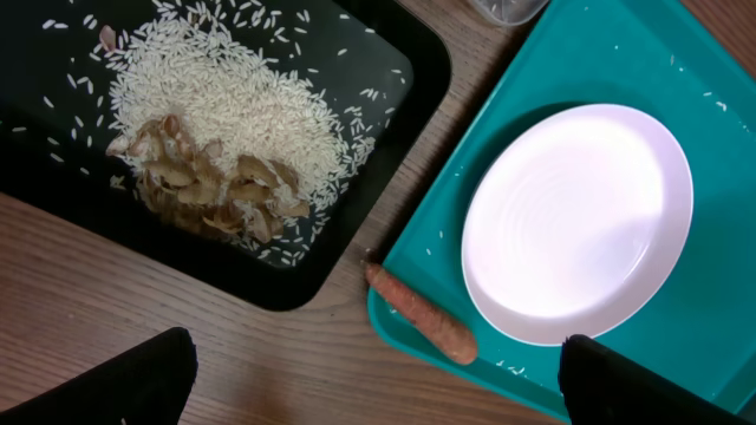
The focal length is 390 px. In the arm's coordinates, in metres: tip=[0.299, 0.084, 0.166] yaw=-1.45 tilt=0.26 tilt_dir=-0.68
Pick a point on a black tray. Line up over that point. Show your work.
Black tray: pixel (77, 196)
Where the gripper would land: (329, 194)
Error right in the picture ~ -0.148 m
Error up in the picture ~ 0.006 m
Picture right, in the arm's axes = (cos(yaw), sin(yaw)) = (cos(-1.45), sin(-1.45)) = (0.121, -0.993)
Picture up, in the arm's axes = (-sin(yaw), cos(yaw)) = (0.993, 0.121)
Move = error right * picture right + error up * picture up = -0.148 * (0.121, -0.993) + 0.006 * (0.993, 0.121) = (-0.012, 0.148) m
Target = tip + move = (0.299, 0.084) + (-0.012, 0.148) = (0.287, 0.232) m
Length of the move = sqrt((-0.012)**2 + 0.148**2) = 0.148 m
Lined up already (within 0.02 m)? 0.148 >= 0.02, so no
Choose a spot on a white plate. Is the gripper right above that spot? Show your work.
White plate: pixel (581, 211)
Where the gripper would land: (329, 194)
Error right in the picture ~ 0.189 m
Error up in the picture ~ -0.018 m
Picture right, in the arm's axes = (cos(yaw), sin(yaw)) = (cos(-1.45), sin(-1.45)) = (0.121, -0.993)
Picture up, in the arm's axes = (-sin(yaw), cos(yaw)) = (0.993, 0.121)
Move = error right * picture right + error up * picture up = 0.189 * (0.121, -0.993) + (-0.018) * (0.993, 0.121) = (0.005, -0.190) m
Target = tip + move = (0.299, 0.084) + (0.005, -0.190) = (0.304, -0.106) m
Length of the move = sqrt(0.005**2 + (-0.190)**2) = 0.190 m
Lined up (within 0.02 m)? 0.190 >= 0.02, so no
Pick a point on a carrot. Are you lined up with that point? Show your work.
Carrot: pixel (444, 331)
Where the gripper would land: (329, 194)
Error right in the picture ~ 0.077 m
Error up in the picture ~ -0.096 m
Picture right, in the arm's axes = (cos(yaw), sin(yaw)) = (cos(-1.45), sin(-1.45)) = (0.121, -0.993)
Picture up, in the arm's axes = (-sin(yaw), cos(yaw)) = (0.993, 0.121)
Move = error right * picture right + error up * picture up = 0.077 * (0.121, -0.993) + (-0.096) * (0.993, 0.121) = (-0.086, -0.088) m
Target = tip + move = (0.299, 0.084) + (-0.086, -0.088) = (0.213, -0.004) m
Length of the move = sqrt((-0.086)**2 + (-0.088)**2) = 0.123 m
Lined up (within 0.02 m)? 0.123 >= 0.02, so no
